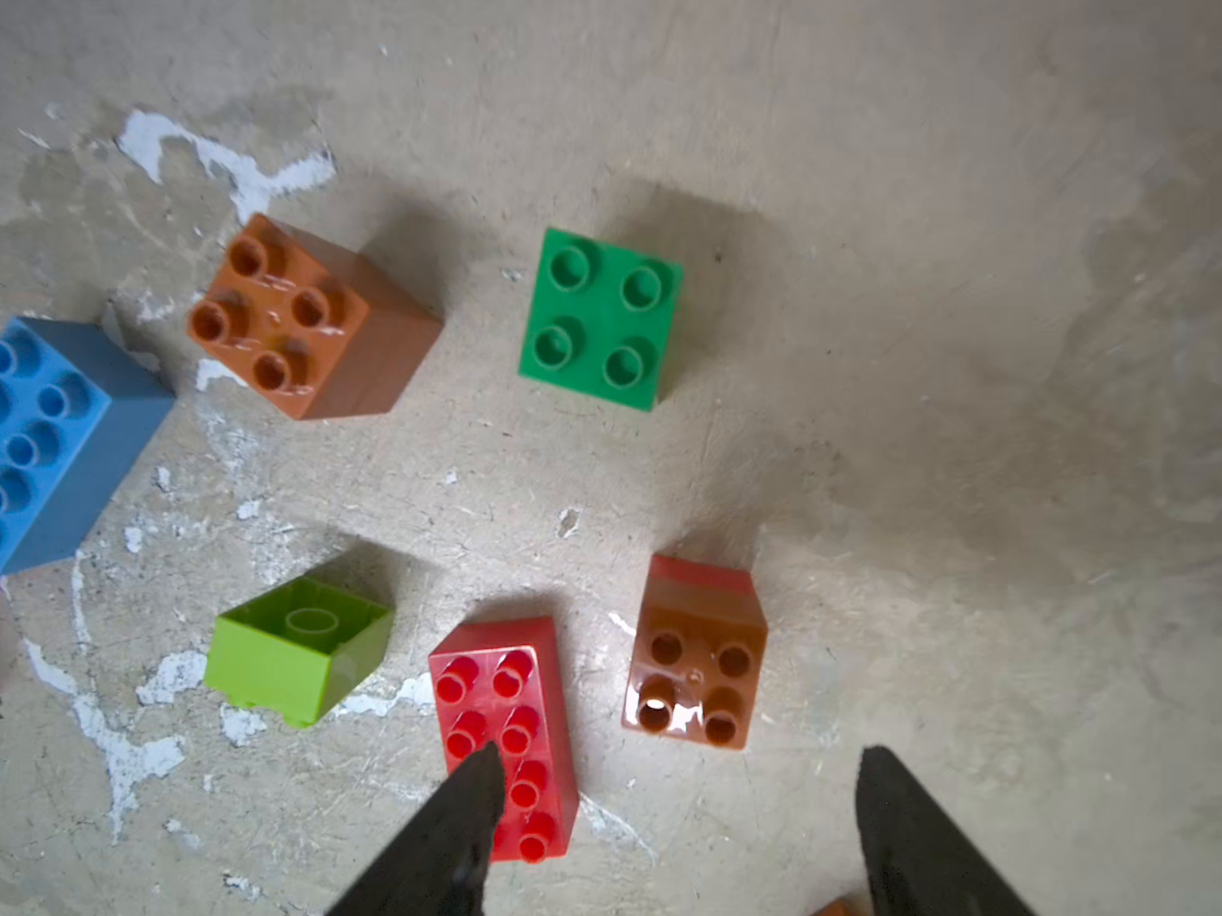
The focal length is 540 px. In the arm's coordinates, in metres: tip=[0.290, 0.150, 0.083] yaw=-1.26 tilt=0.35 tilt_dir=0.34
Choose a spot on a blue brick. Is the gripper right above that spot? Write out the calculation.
Blue brick: pixel (60, 412)
Spot straight below the gripper: (679, 682)
Error right in the picture ~ -0.167 m
Error up in the picture ~ 0.060 m
Picture right, in the arm's axes = (cos(yaw), sin(yaw)) = (cos(-1.26), sin(-1.26)) = (0.306, -0.952)
Picture up, in the arm's axes = (-sin(yaw), cos(yaw)) = (0.952, 0.306)
Move = error right * picture right + error up * picture up = -0.167 * (0.306, -0.952) + 0.060 * (0.952, 0.306) = (0.006, 0.177) m
Target = tip + move = (0.290, 0.150) + (0.006, 0.177) = (0.296, 0.327) m
Length of the move = sqrt(0.006**2 + 0.177**2) = 0.177 m
Lined up (within 0.02 m)? 0.177 >= 0.02, so no
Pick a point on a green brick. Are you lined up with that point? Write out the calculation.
Green brick: pixel (606, 293)
Spot straight below the gripper: (679, 682)
Error right in the picture ~ -0.017 m
Error up in the picture ~ 0.085 m
Picture right, in the arm's axes = (cos(yaw), sin(yaw)) = (cos(-1.26), sin(-1.26)) = (0.306, -0.952)
Picture up, in the arm's axes = (-sin(yaw), cos(yaw)) = (0.952, 0.306)
Move = error right * picture right + error up * picture up = -0.017 * (0.306, -0.952) + 0.085 * (0.952, 0.306) = (0.076, 0.042) m
Target = tip + move = (0.290, 0.150) + (0.076, 0.042) = (0.366, 0.192) m
Length of the move = sqrt(0.076**2 + 0.042**2) = 0.087 m
Lined up (within 0.02 m)? 0.087 >= 0.02, so no
